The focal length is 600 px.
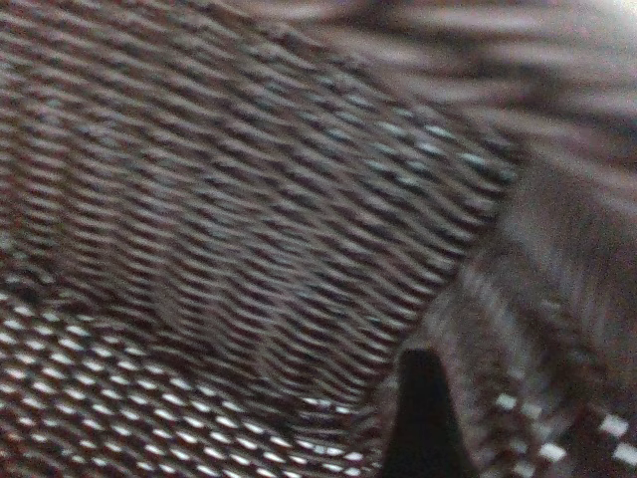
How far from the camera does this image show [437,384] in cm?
10.8

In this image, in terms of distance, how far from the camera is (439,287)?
193 mm

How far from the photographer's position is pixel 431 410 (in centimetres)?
10.0

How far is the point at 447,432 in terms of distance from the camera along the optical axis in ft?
0.31

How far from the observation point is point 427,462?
0.287ft
